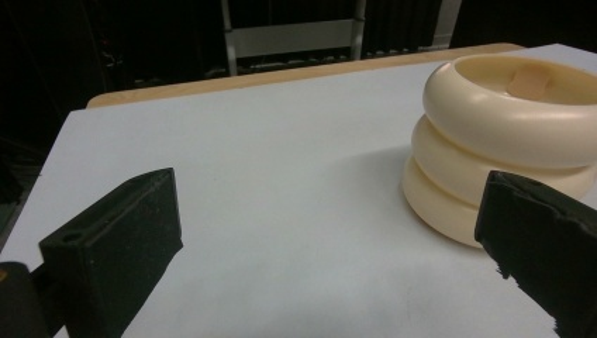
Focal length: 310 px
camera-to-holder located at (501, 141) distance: 15.1 centimetres
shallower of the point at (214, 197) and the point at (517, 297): the point at (517, 297)
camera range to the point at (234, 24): 170.9 centimetres
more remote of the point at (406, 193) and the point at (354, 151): the point at (354, 151)
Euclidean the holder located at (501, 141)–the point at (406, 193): 8.3 centimetres
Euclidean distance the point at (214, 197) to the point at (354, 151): 13.3 centimetres
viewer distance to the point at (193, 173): 26.1 centimetres
